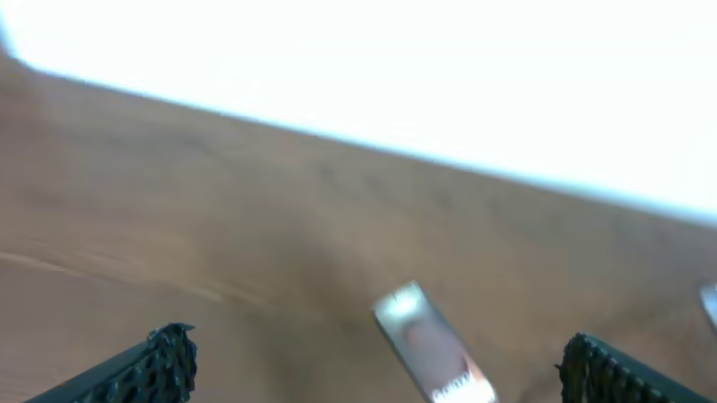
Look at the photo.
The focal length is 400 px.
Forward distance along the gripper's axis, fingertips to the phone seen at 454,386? 24.1 cm
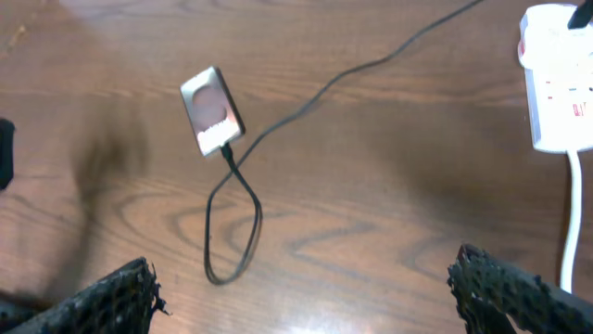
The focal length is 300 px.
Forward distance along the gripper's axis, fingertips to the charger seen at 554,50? 29.4 cm
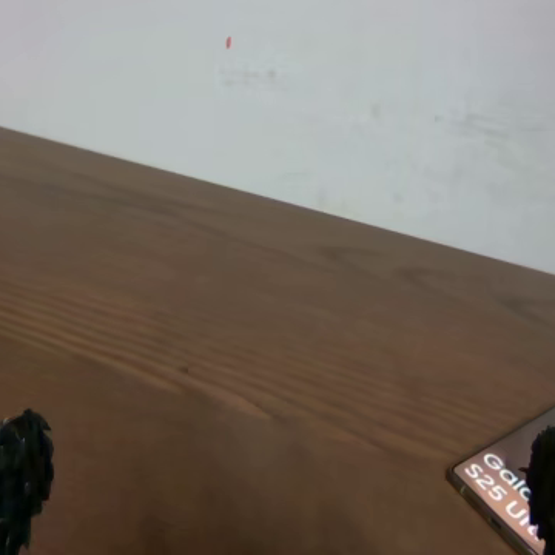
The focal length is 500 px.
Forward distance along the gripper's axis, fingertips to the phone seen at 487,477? 15.2 cm
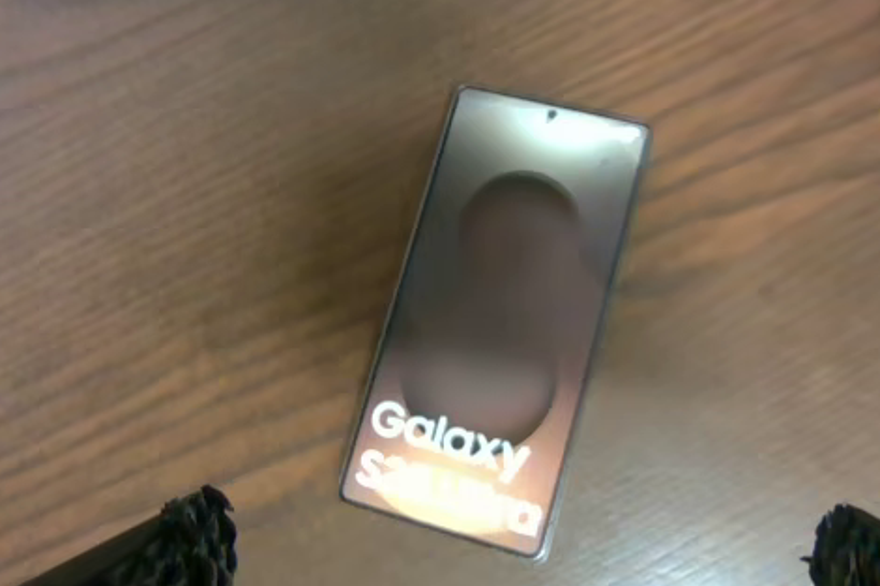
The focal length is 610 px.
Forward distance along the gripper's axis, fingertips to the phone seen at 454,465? 10.1 cm
